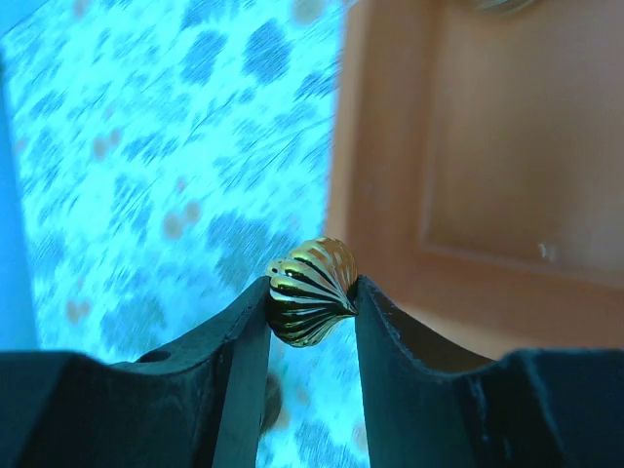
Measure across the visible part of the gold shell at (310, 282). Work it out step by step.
Actual span ≈ 3.8 cm
Endpoints: (310, 240), (312, 344)
Span in the image = √((312 - 310)² + (344 - 240)²) = 104 px
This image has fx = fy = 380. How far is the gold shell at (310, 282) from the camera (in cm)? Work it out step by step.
Distance = focal length × actual span / span in the image = 380 × 3.8 / 104 = 13.9 cm
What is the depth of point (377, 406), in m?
0.095
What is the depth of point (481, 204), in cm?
29.2
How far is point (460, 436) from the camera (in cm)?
4.9
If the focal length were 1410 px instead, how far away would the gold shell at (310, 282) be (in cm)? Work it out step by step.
Distance = focal length × actual span / span in the image = 1410 × 3.8 / 104 = 51.5 cm
